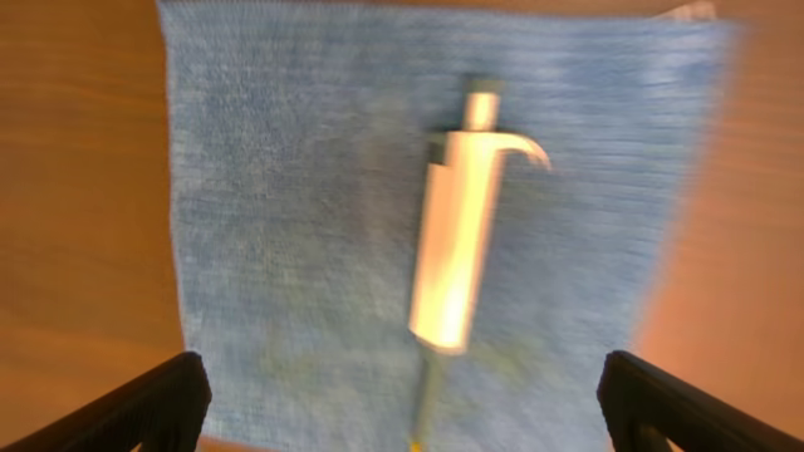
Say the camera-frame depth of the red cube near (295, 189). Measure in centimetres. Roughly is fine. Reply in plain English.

I can't spot any red cube.

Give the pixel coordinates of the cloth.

(277, 188)

